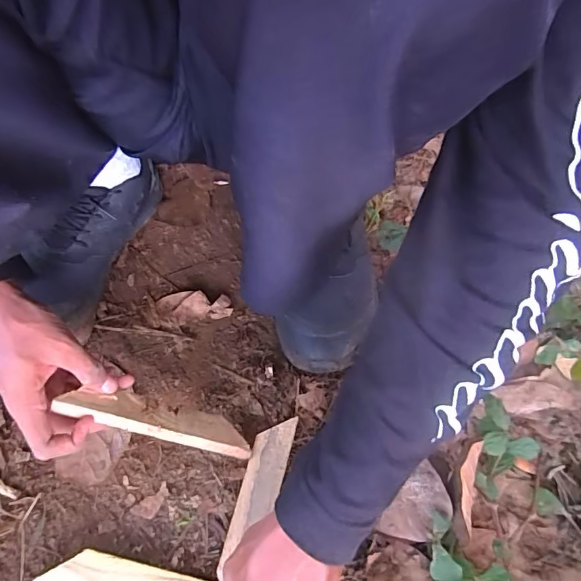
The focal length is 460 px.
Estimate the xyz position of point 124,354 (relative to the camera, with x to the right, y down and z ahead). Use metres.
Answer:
(-0.174, 0.068, 0.467)

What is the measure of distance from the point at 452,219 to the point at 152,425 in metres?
0.276

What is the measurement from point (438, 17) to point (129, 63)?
0.227 m

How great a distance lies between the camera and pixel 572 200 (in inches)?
9.45

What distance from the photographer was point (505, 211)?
243 mm

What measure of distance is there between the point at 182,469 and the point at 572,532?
0.337m

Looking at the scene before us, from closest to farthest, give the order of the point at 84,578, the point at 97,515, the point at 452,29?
the point at 452,29 → the point at 84,578 → the point at 97,515

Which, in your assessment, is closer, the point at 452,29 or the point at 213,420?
the point at 452,29

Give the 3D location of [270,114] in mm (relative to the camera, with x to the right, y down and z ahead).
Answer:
(-8, -65, 171)

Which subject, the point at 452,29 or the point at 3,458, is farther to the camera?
the point at 3,458

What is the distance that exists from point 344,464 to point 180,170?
46.1cm

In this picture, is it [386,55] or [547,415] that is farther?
[547,415]

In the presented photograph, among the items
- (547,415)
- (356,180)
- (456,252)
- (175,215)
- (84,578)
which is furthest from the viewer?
(175,215)

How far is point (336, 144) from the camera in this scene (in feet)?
0.610

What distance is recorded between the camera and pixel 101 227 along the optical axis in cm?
46.7

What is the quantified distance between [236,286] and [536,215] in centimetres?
33.7

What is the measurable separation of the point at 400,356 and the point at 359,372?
33 millimetres

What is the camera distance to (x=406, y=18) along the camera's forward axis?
12.0cm

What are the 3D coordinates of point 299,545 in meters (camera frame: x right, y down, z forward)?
(0.005, 0.152, 0.268)

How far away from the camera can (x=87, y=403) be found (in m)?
0.355

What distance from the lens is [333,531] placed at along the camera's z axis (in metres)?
0.267

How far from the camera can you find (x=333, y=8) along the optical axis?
122 mm

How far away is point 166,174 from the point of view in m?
0.598
